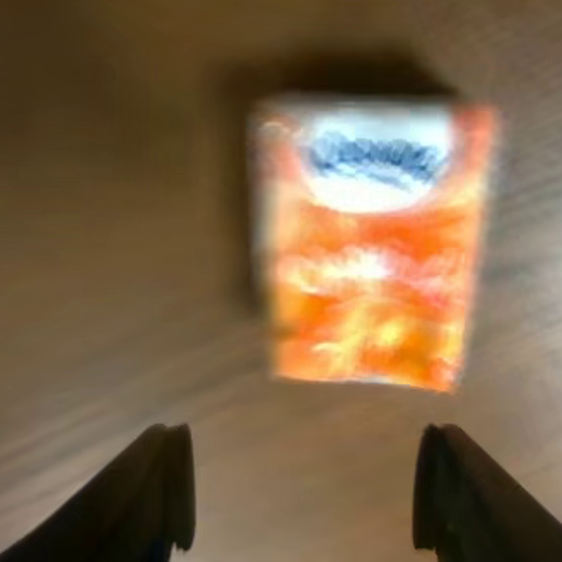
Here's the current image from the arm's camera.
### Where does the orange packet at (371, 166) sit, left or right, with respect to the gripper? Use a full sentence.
Relative to the end effector, the orange packet at (371, 166) falls on the right.

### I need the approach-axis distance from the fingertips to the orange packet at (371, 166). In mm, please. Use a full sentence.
Looking down the gripper's axis, the fingertips are behind the orange packet at (371, 166) by 54 millimetres.

